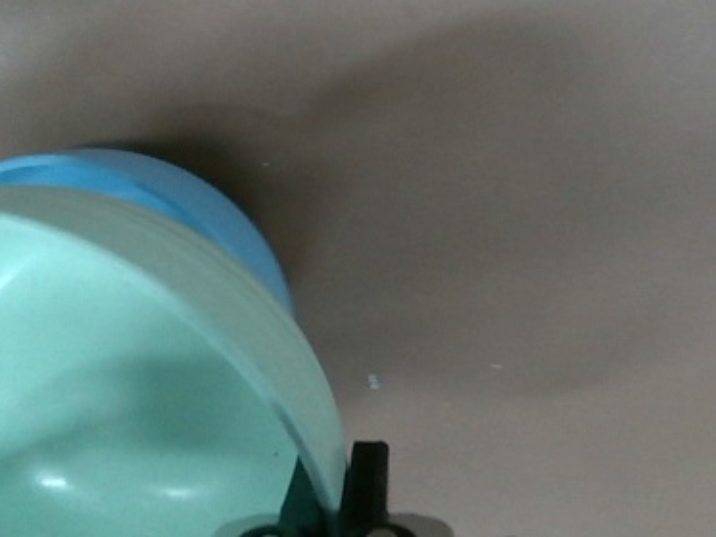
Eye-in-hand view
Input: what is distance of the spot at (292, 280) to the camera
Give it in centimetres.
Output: 27.9 cm
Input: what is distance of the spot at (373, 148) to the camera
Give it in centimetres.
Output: 25.0 cm
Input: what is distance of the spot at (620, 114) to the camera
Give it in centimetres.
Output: 22.5 cm
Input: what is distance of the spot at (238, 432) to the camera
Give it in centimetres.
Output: 20.4 cm
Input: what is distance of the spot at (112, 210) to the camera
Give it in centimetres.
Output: 14.4 cm
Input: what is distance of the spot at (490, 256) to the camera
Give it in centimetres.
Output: 25.7 cm
